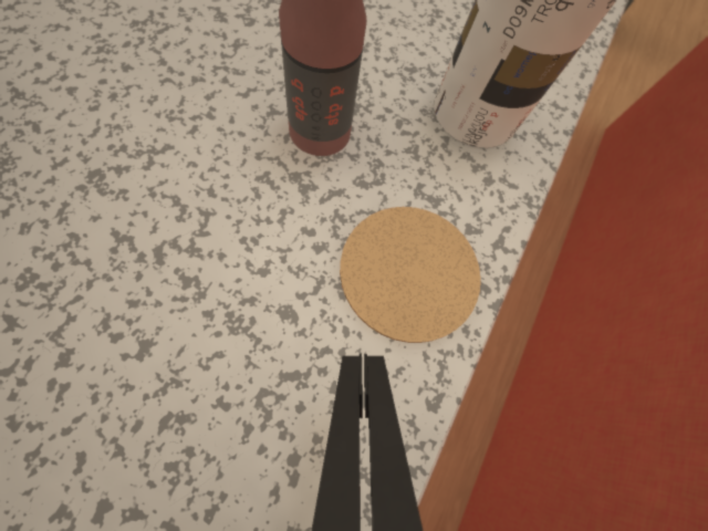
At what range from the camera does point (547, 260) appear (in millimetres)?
1033

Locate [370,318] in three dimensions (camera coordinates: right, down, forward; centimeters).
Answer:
(0.9, 3.0, 20.4)

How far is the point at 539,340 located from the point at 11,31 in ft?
3.328

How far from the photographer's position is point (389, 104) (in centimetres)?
26.8

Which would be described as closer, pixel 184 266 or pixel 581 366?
pixel 184 266

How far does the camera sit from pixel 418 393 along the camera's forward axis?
7.74 inches

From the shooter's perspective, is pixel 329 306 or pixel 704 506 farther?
pixel 704 506

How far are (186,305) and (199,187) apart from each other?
0.078 metres

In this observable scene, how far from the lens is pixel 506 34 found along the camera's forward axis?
0.608 feet

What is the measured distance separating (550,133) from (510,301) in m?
0.780

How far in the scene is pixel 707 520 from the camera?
0.368 meters

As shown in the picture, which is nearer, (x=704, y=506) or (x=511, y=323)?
(x=704, y=506)

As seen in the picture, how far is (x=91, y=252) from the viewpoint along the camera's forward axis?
204 millimetres

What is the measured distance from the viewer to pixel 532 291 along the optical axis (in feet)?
3.257

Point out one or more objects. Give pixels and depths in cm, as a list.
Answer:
- coaster (409, 274): 21.6 cm
- bottle (321, 70): 18.0 cm
- can (509, 64): 19.6 cm

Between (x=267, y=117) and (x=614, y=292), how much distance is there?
2.500 feet

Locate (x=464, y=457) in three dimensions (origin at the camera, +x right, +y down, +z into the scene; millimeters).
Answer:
(257, 448, 824)

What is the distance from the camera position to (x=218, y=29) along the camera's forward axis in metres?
0.275
